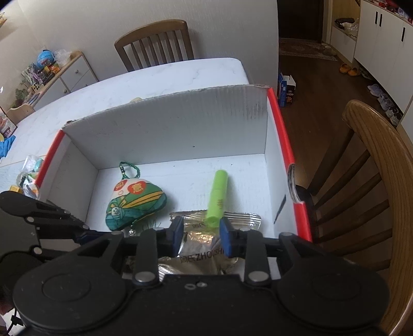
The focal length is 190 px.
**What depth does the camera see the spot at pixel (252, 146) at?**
24.5cm

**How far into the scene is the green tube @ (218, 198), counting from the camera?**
18.8cm

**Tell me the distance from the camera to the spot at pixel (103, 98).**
45.4cm

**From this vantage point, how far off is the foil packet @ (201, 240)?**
16.7cm

